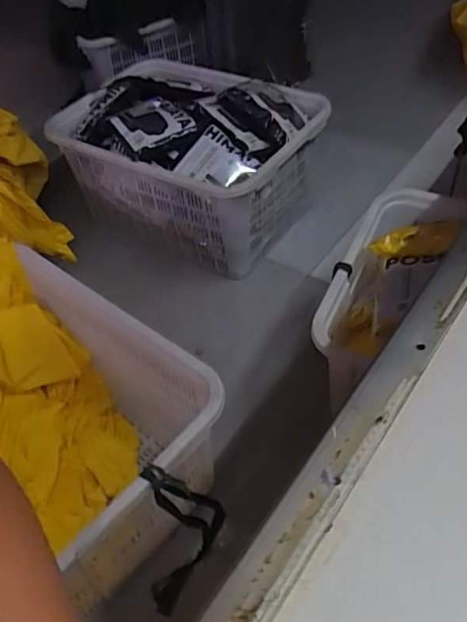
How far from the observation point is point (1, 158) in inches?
63.37

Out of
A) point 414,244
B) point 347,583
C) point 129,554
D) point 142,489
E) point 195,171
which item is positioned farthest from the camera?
point 195,171

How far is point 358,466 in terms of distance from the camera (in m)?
0.527

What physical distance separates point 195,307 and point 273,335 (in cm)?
31.6

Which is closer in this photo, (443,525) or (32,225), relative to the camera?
(443,525)

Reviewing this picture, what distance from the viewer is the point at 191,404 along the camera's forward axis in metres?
1.287

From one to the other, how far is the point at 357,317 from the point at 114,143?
2.908 feet

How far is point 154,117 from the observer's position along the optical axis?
1688 mm

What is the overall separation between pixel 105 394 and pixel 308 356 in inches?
23.82

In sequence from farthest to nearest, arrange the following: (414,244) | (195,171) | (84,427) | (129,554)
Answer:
1. (195,171)
2. (84,427)
3. (414,244)
4. (129,554)

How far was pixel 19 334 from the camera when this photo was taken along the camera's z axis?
153.4cm

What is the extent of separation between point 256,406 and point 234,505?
404 millimetres

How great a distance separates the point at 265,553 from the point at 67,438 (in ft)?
3.769

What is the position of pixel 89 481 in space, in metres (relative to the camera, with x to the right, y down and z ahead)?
(-0.360, 0.427, 1.410)

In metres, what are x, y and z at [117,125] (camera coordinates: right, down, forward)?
(-0.337, -0.539, 1.657)

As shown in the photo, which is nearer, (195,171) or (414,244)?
(414,244)

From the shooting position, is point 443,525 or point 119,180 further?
point 119,180

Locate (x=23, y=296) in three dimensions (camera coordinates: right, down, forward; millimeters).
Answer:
(-564, -38, 1516)

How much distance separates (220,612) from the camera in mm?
450

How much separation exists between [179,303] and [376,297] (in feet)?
2.931

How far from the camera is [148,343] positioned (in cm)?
123.2

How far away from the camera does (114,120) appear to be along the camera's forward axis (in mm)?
1649

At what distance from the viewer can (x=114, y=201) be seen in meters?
1.907
